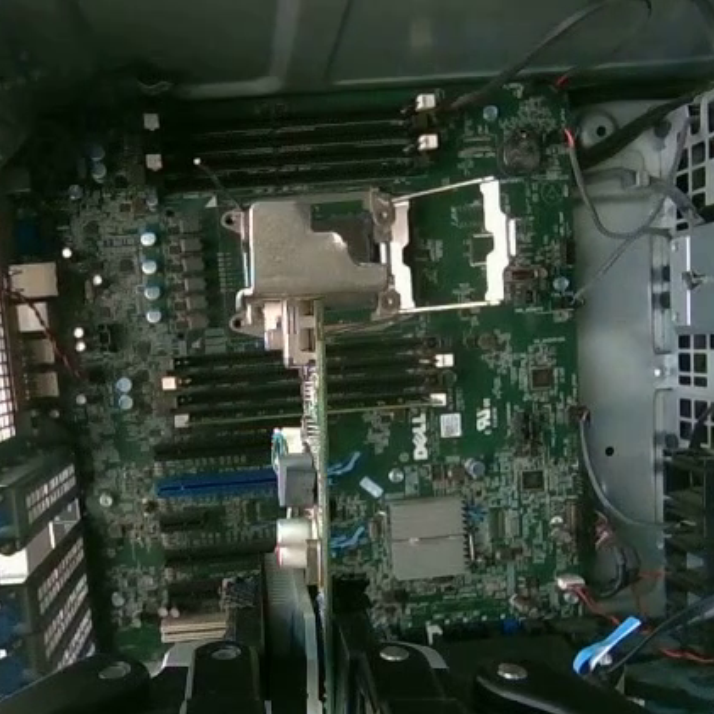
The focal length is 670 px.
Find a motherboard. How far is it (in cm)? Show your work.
Location: (200, 206)
Endpoints: (44, 385), (575, 362)
Span in the image = √((575 - 44)² + (385 - 362)²) = 531 px
Physical span ≈ 29.4 cm
Distance = focal length · physical span / span in the image = 670 · 29.4 / 531 = 37.1 cm
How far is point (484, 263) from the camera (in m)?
0.369
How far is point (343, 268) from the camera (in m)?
0.131
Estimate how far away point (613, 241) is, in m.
0.378
